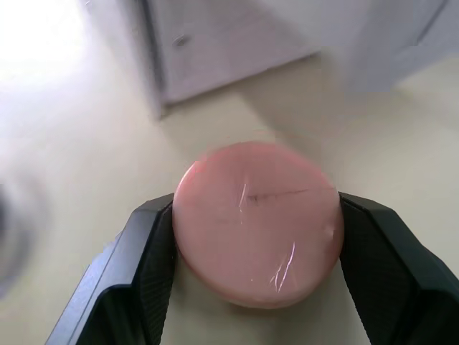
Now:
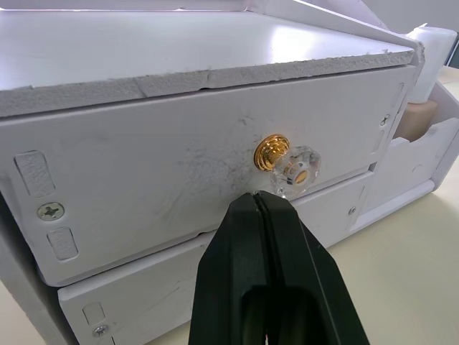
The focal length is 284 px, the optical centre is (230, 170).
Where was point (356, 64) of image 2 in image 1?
out of view
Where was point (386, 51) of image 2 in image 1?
out of view
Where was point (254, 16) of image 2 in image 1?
out of view
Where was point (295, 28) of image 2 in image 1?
out of view
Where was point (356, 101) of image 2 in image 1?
out of view
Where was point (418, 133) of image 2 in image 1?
out of view
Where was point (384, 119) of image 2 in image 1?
out of view
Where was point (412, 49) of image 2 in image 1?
out of view
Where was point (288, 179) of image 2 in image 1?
out of view
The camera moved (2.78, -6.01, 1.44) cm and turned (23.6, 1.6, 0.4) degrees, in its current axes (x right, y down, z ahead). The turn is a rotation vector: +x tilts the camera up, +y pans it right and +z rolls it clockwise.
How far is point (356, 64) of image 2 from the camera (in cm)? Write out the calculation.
Same point in image 1: out of view, so can't triangulate
Depth ≈ 9.7 cm
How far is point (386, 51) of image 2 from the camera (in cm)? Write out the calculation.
Same point in image 1: out of view, so can't triangulate
Depth ≈ 10.5 cm
